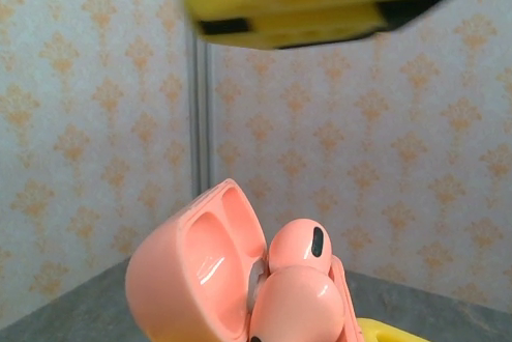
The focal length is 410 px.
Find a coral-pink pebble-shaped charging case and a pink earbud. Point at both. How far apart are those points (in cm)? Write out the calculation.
Coral-pink pebble-shaped charging case: at (188, 272), depth ≈ 5.3 cm
Pink earbud: at (296, 323), depth ≈ 6.0 cm
Offset across the image ≈ 1.7 cm
Depth offset = 6.0 - 5.3 = 0.7 cm
Total distance = sqrt(offset across the image^2 + depth offset^2) = sqrt(1.7^2 + 0.7^2) = 1.8 cm
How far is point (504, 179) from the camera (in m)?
0.631
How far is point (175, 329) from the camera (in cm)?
5.6
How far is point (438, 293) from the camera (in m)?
0.732
